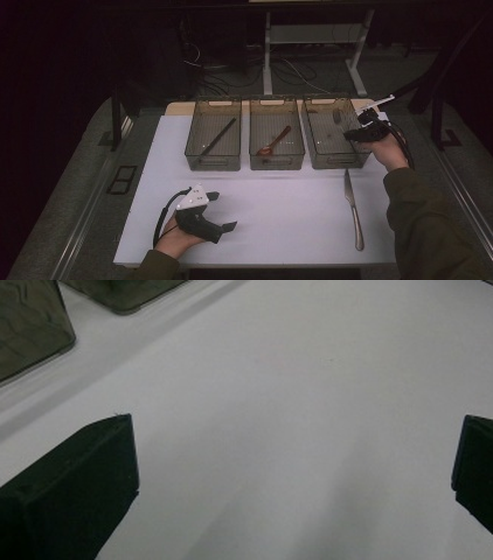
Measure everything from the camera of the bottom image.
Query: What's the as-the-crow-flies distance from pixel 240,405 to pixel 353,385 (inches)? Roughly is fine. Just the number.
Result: 3
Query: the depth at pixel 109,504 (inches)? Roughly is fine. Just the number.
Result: 3
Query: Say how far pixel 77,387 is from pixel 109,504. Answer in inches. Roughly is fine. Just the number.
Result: 5
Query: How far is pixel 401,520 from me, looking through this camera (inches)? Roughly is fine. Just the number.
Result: 5
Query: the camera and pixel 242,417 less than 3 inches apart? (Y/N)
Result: N
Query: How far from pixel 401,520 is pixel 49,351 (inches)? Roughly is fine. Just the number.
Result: 8
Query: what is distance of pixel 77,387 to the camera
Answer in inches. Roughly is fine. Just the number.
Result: 7
